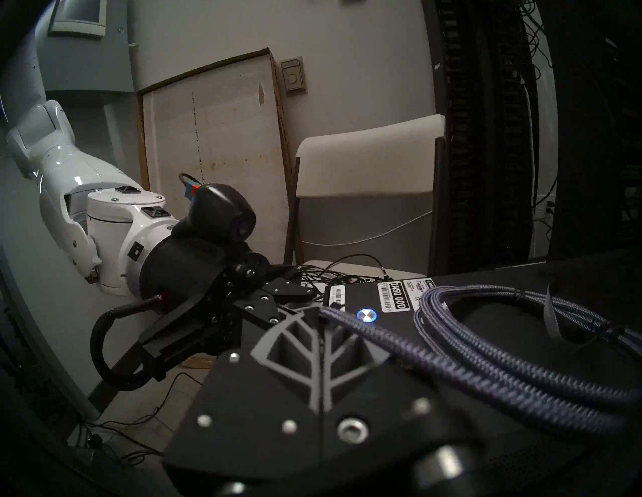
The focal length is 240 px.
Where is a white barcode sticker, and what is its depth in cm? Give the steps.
Location: (393, 297)
Edges: (380, 299), (406, 294)
Span in the image = sqrt((406 - 380)^2 + (299 - 294)^2) = 26 px
Real span: about 2.7 cm
Distance from the camera = focal length * real span / span in the image = 240 * 2.7 / 26 = 24.9 cm
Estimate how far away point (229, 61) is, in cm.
83.4
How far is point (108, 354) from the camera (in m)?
0.925
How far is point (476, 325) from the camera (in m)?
0.183
